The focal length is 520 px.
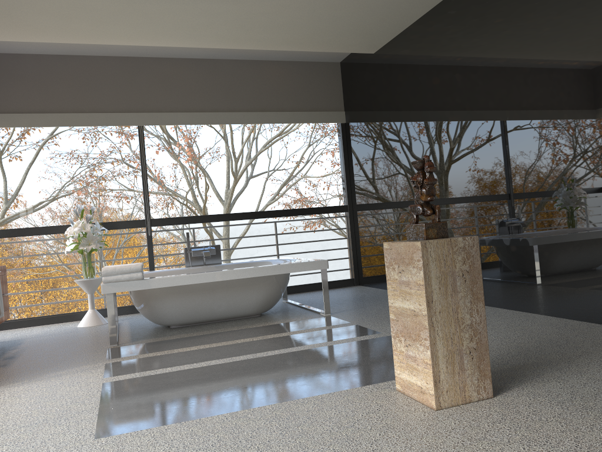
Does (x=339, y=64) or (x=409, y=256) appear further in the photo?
(x=339, y=64)

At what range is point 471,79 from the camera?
4.49m

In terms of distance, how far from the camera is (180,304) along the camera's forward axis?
4607mm

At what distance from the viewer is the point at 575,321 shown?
3.60m

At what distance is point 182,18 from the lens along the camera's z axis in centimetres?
470

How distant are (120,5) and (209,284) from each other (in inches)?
97.4

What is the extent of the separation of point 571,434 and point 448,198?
3301 mm

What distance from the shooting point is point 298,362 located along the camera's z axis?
10.3ft

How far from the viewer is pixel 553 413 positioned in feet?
6.59

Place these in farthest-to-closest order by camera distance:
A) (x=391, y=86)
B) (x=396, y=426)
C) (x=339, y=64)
(x=339, y=64), (x=391, y=86), (x=396, y=426)

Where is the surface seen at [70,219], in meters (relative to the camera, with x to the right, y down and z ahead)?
(-2.41, -0.01, 5.45)

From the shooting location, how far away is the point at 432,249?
2171 mm

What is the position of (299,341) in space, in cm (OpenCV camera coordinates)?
(-1, 86, 374)

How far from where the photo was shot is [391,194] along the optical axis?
5959 millimetres

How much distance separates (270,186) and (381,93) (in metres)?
2.98

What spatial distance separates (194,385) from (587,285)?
2645 millimetres

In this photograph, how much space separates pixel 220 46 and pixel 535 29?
3085 mm

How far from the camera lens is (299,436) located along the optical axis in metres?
1.99

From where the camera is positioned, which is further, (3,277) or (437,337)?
(3,277)

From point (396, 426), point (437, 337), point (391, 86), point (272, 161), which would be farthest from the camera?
point (272, 161)

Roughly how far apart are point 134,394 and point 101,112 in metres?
4.14

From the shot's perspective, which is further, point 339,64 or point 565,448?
point 339,64

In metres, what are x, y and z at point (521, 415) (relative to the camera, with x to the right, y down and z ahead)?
(0.85, 0.75, 2.01)
